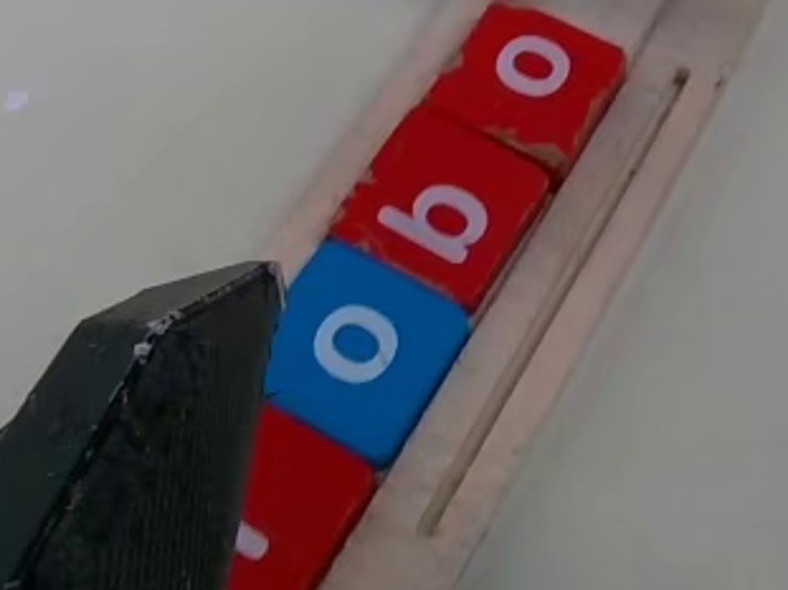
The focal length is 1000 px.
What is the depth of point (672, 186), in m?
0.197
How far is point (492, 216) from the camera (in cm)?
18.6
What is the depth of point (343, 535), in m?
0.161
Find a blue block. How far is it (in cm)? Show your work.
Pixel: (363, 350)
Opposite edges: (312, 424), (401, 274)
Size in the image = √((401 - 312)² + (424 - 274)²) = 174 px
Actual size ≈ 3.1 cm
Distance from the camera = focal length × actual size / size in the image = 1000 × 3.1 / 174 = 17.8 cm
